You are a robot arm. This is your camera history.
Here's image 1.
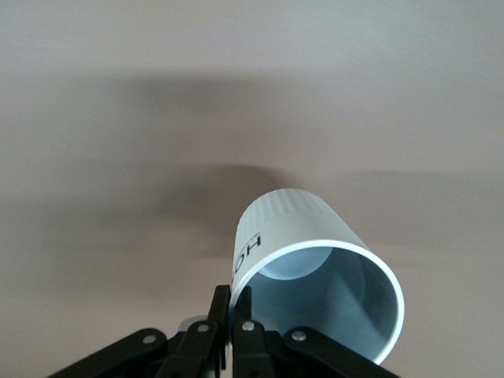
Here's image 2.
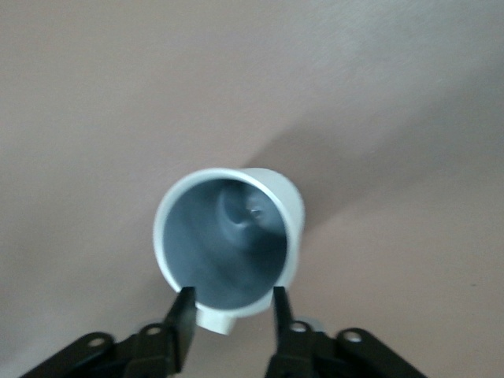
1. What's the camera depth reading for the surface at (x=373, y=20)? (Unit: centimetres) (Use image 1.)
23.8 cm
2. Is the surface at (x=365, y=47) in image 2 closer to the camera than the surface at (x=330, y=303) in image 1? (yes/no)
no
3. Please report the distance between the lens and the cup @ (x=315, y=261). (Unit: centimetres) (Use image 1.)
22.5 cm
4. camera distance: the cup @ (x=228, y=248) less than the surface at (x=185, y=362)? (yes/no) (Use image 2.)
yes
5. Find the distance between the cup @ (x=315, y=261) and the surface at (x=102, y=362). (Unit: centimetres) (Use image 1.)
16.0 cm
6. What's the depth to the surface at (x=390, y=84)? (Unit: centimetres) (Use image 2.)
22.8 cm
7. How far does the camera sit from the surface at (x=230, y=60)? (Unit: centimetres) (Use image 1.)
25.7 cm
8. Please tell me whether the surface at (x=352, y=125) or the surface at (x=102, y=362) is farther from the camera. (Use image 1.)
the surface at (x=352, y=125)
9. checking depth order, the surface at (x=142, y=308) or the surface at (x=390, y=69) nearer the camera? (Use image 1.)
the surface at (x=390, y=69)
